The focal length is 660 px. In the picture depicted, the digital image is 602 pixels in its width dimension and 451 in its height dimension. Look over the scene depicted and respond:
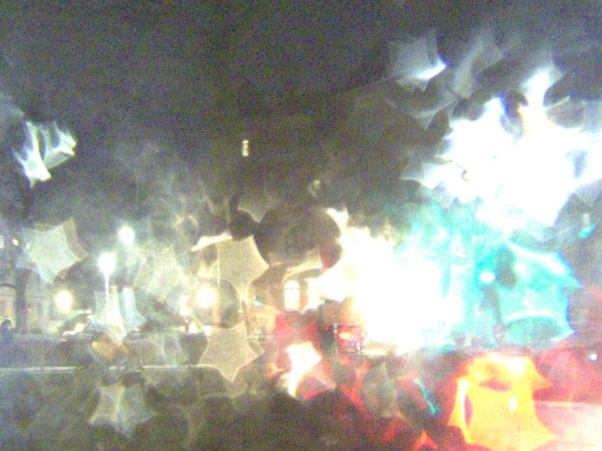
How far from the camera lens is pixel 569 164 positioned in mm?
51865

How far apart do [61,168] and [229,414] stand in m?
35.7

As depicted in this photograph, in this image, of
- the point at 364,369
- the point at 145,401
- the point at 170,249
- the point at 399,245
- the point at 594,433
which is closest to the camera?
the point at 594,433

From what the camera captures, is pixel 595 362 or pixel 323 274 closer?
pixel 595 362

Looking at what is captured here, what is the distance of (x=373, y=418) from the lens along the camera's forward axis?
24.2ft

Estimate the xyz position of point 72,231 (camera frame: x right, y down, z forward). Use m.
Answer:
(-14.62, 0.23, 41.05)

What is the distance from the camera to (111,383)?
8.70 metres

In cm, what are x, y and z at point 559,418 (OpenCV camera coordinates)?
(172, 127, 482)

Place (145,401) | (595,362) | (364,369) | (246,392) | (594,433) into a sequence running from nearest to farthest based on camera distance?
(594,433)
(595,362)
(145,401)
(246,392)
(364,369)

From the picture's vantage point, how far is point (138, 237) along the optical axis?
3582cm

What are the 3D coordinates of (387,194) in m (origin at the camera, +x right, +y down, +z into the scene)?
(5.48, -1.91, 46.60)

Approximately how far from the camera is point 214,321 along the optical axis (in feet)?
27.9

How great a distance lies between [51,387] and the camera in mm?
7108

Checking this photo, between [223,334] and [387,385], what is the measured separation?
6.87 ft

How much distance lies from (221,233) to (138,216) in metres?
31.3

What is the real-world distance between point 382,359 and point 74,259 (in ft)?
119

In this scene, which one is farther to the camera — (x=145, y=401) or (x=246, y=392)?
(x=246, y=392)

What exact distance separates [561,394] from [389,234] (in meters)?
41.6

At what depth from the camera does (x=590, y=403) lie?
15.6ft

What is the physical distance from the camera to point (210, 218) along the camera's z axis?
8.65 meters

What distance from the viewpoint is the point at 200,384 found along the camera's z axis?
9157 millimetres

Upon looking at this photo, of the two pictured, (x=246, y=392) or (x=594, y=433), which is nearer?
(x=594, y=433)

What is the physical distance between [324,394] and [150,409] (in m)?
2.33
